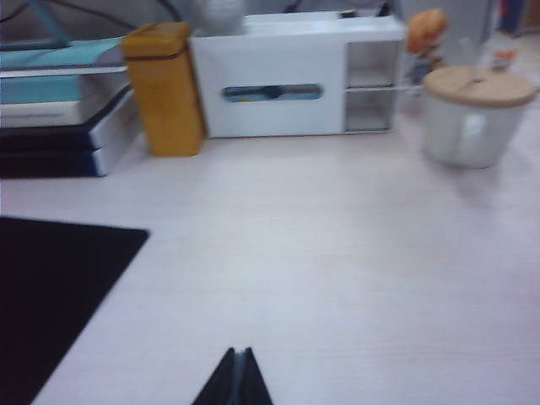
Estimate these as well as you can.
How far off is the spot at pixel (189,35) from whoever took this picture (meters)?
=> Approximately 0.44 meters.
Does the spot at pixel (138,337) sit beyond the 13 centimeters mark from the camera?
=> Yes
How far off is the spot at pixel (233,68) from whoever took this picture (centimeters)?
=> 44 centimeters or so.
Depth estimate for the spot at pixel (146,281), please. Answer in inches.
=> Around 12 inches.
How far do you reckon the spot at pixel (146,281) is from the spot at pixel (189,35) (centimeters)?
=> I get 29 centimeters.
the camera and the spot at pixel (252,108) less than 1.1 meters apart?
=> Yes
